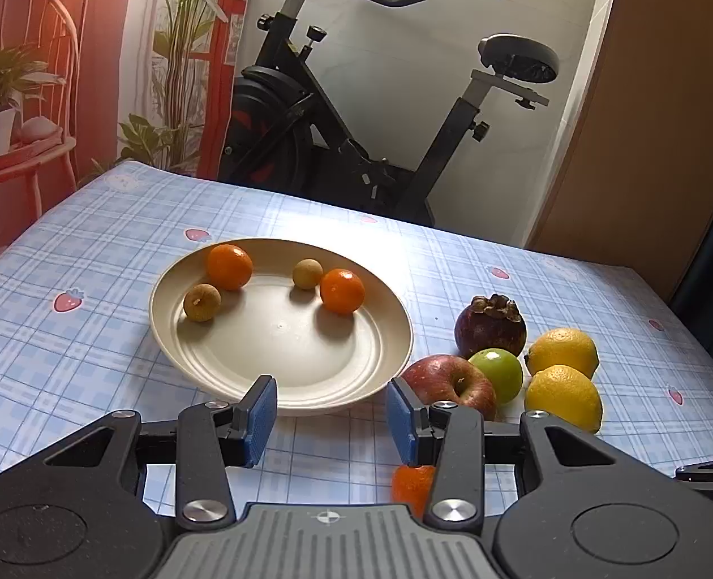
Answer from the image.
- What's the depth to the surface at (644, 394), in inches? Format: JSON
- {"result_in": 14.3}
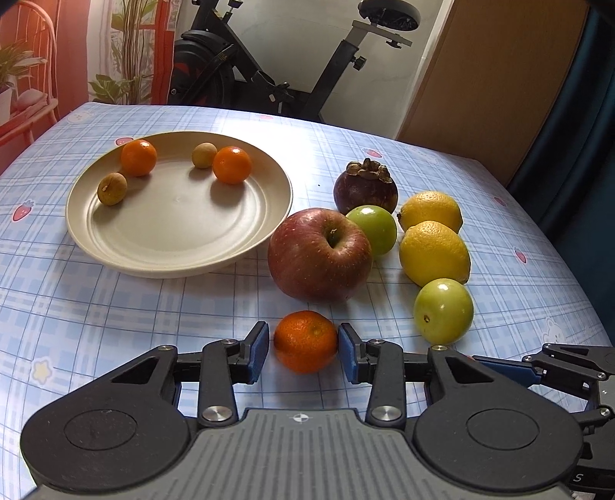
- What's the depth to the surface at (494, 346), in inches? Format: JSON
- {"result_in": 8.2}
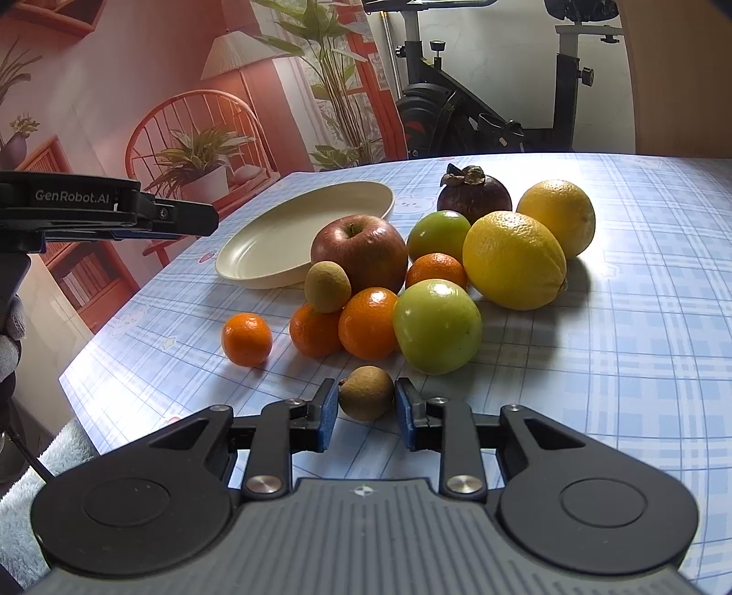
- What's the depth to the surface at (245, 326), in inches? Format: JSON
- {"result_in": 8.4}
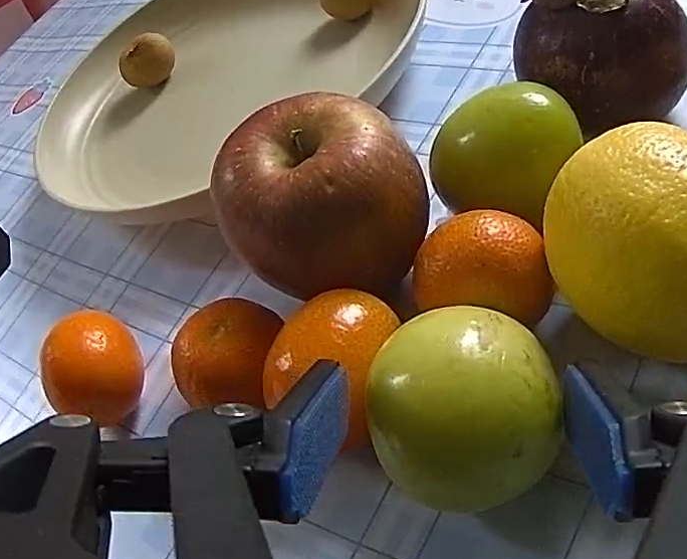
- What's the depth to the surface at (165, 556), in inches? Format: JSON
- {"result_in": 8.1}
